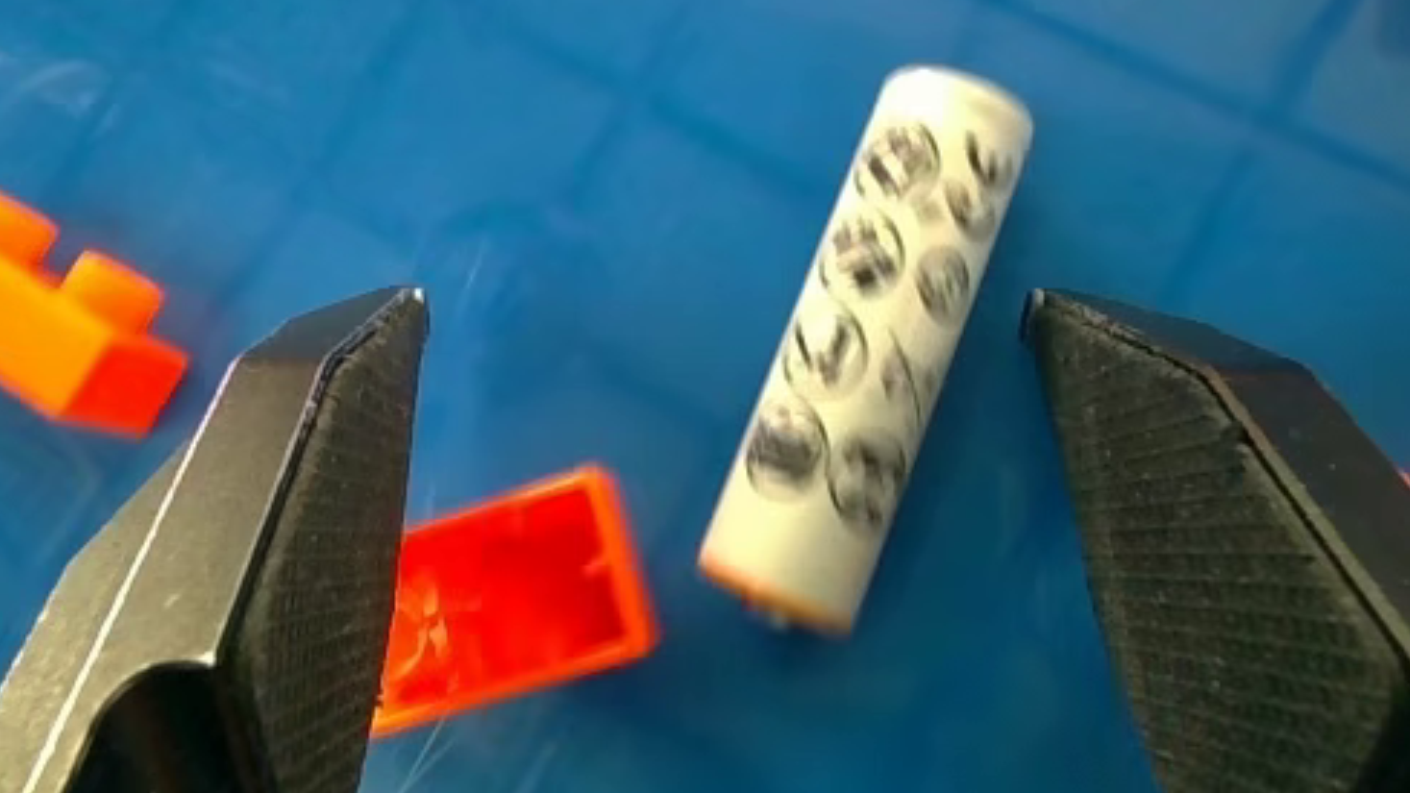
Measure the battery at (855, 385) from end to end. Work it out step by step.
True size ≈ 5.0 cm
Endpoints: (766, 614), (976, 76)
Apparent size = sqrt((976 - 766)^2 + (614 - 76)^2) = 578 px
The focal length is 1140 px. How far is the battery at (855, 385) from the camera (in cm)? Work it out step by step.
Distance from the camera = focal length * true size / apparent size = 1140 * 5.0 / 578 = 9.9 cm
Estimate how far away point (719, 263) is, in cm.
11.6
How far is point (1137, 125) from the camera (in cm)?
11.0
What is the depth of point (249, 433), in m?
0.072
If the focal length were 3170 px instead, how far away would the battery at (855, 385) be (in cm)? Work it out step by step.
Distance from the camera = focal length * true size / apparent size = 3170 * 5.0 / 578 = 27.4 cm
